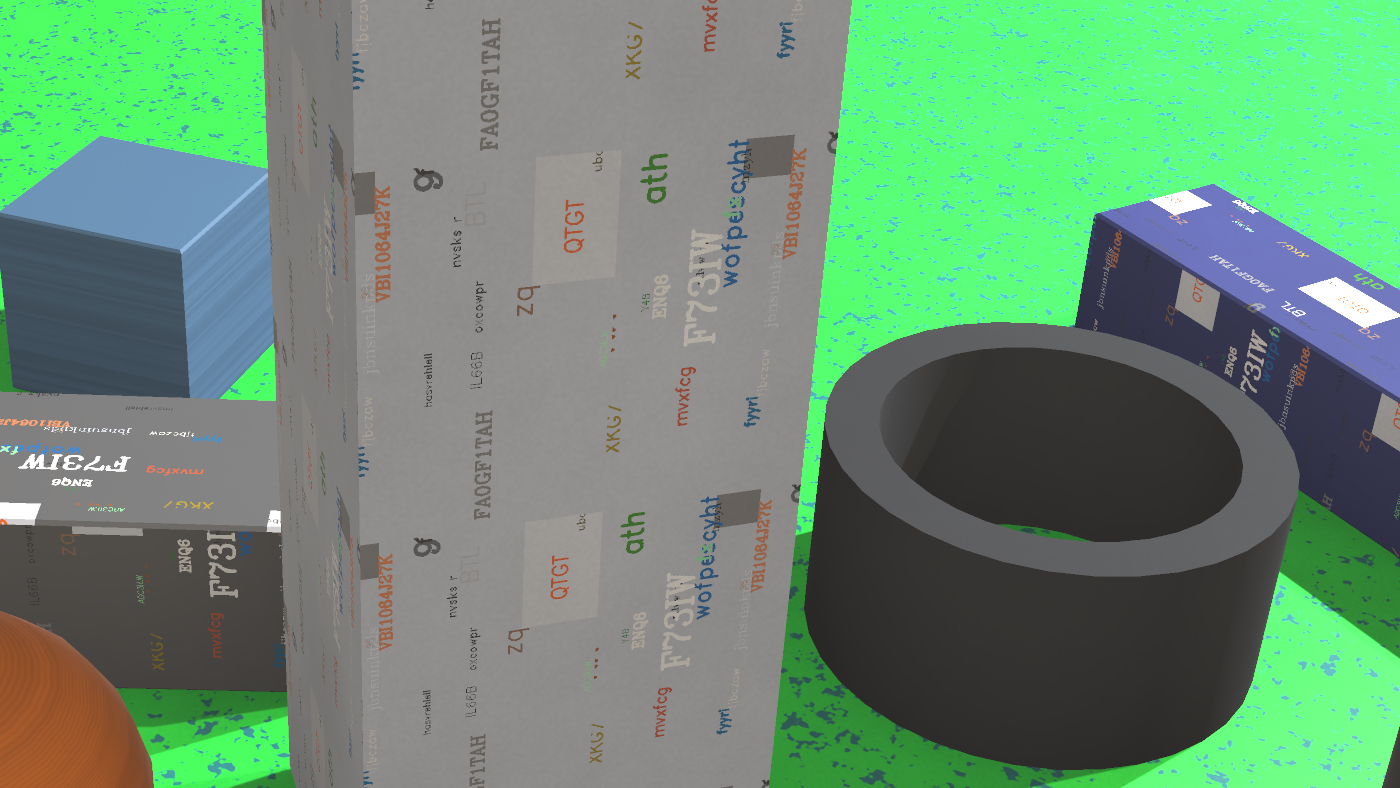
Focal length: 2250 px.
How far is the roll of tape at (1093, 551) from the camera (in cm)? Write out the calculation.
Physical size: about 9.5 cm
Edge pixels: (813, 520), (1278, 572)
Apparent size = sqrt((1278 - 813)^2 + (572 - 520)^2) = 468 px
Distance = focal length * physical size / apparent size = 2250 * 9.5 / 468 = 45.7 cm
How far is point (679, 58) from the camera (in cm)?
30.6
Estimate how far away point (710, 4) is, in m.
0.303
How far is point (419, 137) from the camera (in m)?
0.299
